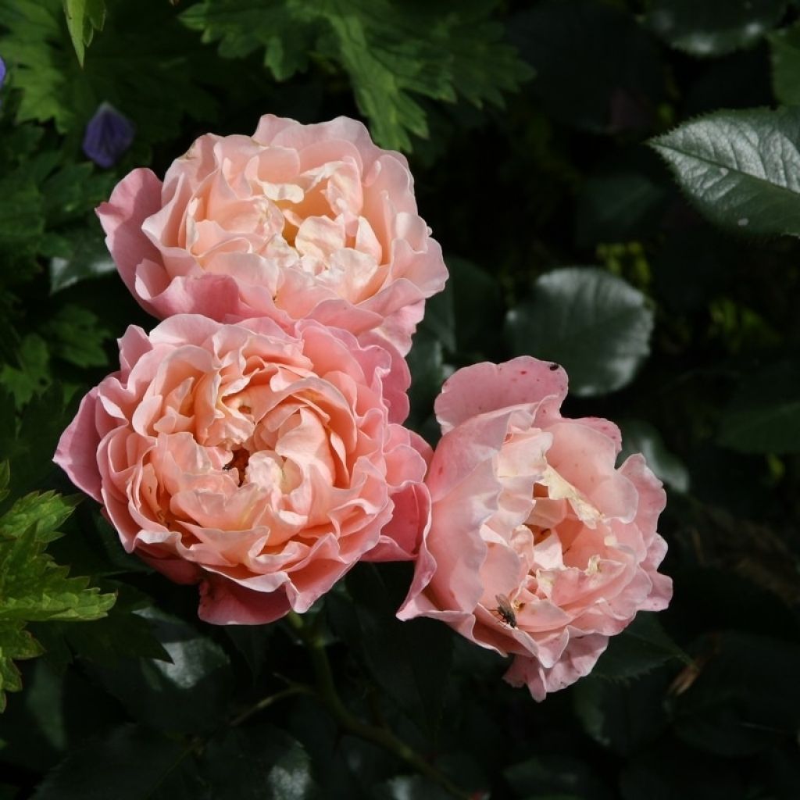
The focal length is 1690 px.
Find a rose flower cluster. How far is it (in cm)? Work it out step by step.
Pixel: (329, 408)
Edge pixels: (98, 211), (612, 633)
Size in the image = √((612 - 98)² + (633 - 211)²) = 665 px
Actual size ≈ 14.7 cm
Depth = focal length × actual size / size in the image = 1690 × 14.7 / 665 = 37.4 cm
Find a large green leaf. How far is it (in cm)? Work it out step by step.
Pixel: (585, 327)
Edge pixels: (519, 305), (648, 351)
Size in the image = √((648 - 519)² + (351 - 305)²) = 137 px
Actual size ≈ 4.3 cm
Depth = focal length × actual size / size in the image = 1690 × 4.3 / 137 = 53.0 cm
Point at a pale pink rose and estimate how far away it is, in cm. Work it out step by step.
Pixel: (250, 462)
Edge pixels: (76, 417), (429, 503)
Size in the image = √((429 - 76)² + (503 - 417)²) = 363 px
Actual size ≈ 7.9 cm
Depth = focal length × actual size / size in the image = 1690 × 7.9 / 363 = 36.8 cm
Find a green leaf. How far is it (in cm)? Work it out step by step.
Pixel: (400, 644)
Edge pixels: (363, 564), (437, 729)
Size in the image = √((437 - 363)² + (729 - 564)²) = 181 px
Actual size ≈ 4.3 cm
Depth = focal length × actual size / size in the image = 1690 × 4.3 / 181 = 40.1 cm
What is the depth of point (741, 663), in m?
0.503
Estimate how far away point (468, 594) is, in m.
0.365
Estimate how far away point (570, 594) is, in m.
0.374
